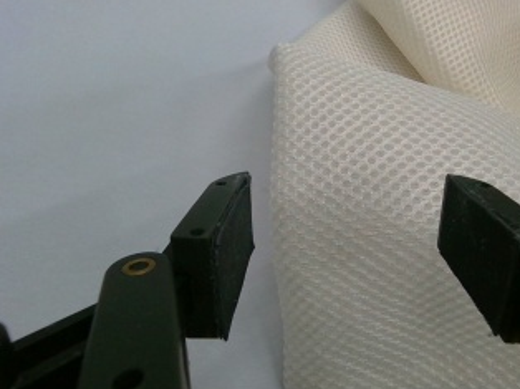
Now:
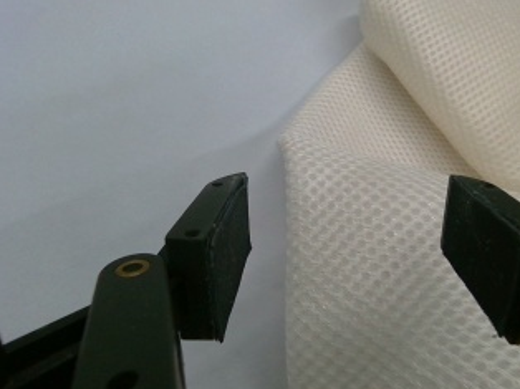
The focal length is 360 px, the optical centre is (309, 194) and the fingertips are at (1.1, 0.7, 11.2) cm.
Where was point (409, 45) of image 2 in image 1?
[395, 0]
